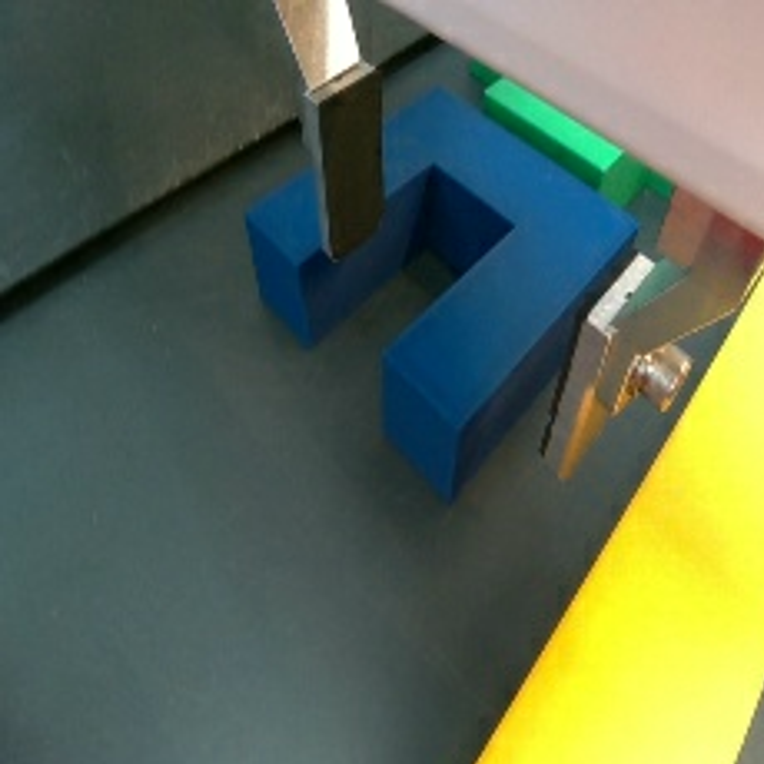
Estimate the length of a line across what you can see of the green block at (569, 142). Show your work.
Physical span ~ 7.7 cm
Edge pixels: (490, 86), (639, 191)
Apparent span = sqrt((639 - 490)**2 + (191 - 86)**2) = 182 px
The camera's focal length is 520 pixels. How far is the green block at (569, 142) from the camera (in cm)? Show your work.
Distance from the camera = focal length * physical span / apparent span = 520 * 7.7 / 182 = 22.0 cm
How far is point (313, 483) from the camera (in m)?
0.167
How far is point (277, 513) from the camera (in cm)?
16.1
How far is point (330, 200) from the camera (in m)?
0.156
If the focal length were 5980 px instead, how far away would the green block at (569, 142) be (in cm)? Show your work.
Distance from the camera = focal length * physical span / apparent span = 5980 * 7.7 / 182 = 253.0 cm
